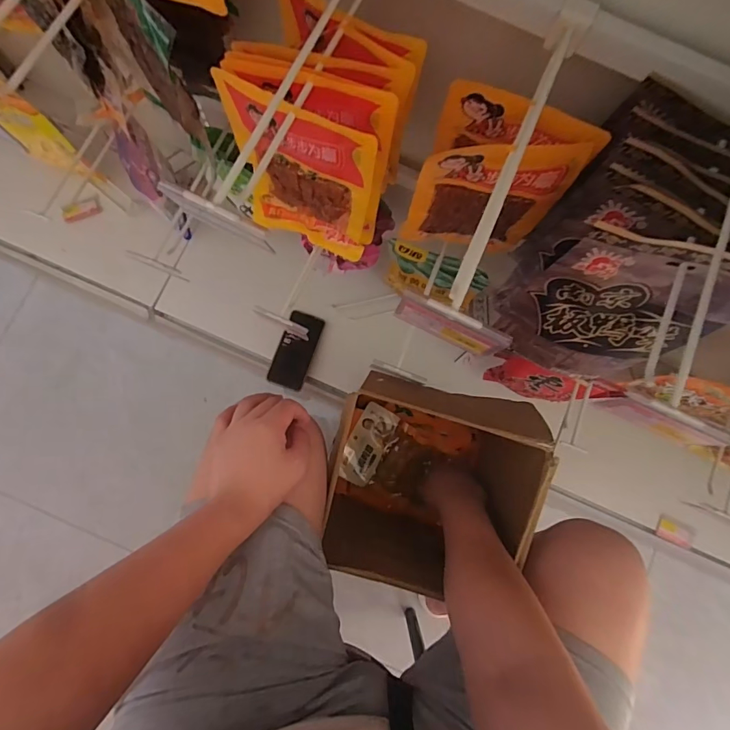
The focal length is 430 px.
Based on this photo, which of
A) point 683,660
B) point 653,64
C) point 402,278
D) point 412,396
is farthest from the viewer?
point 683,660

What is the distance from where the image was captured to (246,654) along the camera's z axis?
402 millimetres

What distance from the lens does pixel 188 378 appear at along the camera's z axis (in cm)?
104.7

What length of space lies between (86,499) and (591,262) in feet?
3.82

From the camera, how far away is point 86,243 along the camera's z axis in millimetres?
957

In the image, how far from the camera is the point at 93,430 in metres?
1.06

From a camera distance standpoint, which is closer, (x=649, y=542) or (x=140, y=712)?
(x=140, y=712)

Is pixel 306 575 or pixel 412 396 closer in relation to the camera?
pixel 306 575

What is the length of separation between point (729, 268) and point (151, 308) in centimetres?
97.4

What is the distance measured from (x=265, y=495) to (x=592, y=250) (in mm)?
376

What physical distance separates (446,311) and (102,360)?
1.04 metres

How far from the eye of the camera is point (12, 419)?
1.04 meters

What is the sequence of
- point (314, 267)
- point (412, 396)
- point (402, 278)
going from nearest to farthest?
point (412, 396)
point (402, 278)
point (314, 267)

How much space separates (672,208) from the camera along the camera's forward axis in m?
0.36

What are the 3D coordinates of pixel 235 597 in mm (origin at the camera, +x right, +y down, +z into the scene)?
(-124, 222, 412)

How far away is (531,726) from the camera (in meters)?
0.34

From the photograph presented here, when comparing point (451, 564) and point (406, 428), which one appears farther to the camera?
point (406, 428)

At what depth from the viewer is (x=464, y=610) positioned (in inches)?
18.04

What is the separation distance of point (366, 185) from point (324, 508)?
371 millimetres

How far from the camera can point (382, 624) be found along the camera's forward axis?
38.39 inches

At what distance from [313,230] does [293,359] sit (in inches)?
15.92

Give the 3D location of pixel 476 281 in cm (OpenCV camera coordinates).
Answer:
(17.9, -13.4, 69.5)

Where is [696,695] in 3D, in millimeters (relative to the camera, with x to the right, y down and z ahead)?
(828, 827, 1079)
